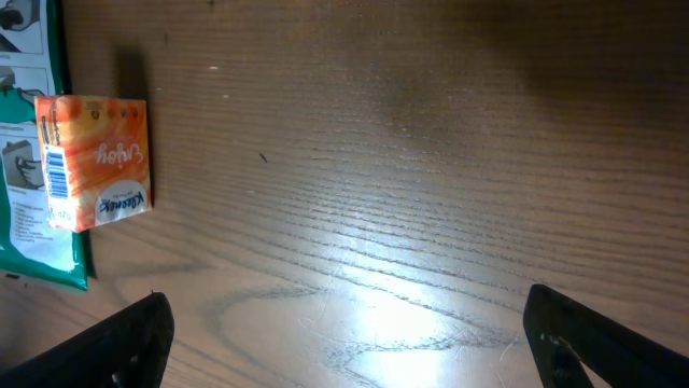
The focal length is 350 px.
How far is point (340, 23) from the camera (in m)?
0.177
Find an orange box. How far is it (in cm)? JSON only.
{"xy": [92, 127], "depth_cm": 19.2}
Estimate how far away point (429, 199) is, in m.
0.181
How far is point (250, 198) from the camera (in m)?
0.215
